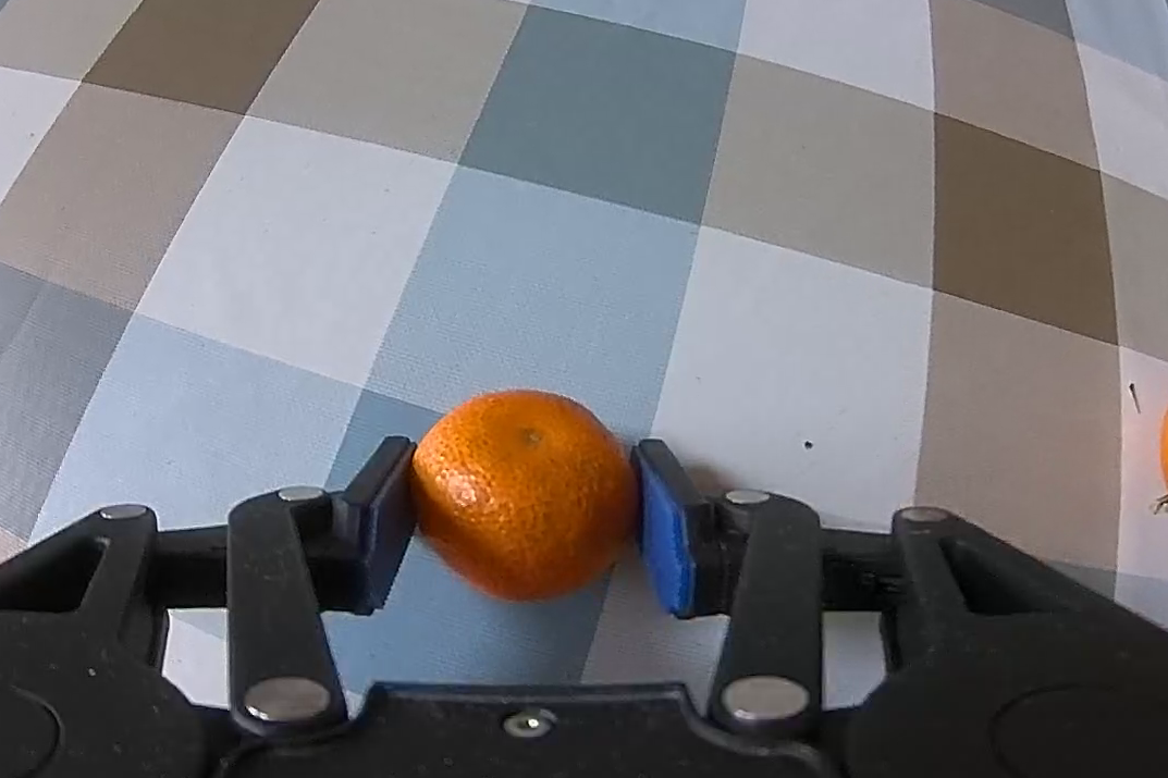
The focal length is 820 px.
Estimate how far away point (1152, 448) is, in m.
0.17
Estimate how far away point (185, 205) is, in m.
0.20
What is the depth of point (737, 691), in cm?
6.1
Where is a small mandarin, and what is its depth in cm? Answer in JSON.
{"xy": [521, 493], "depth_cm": 13.0}
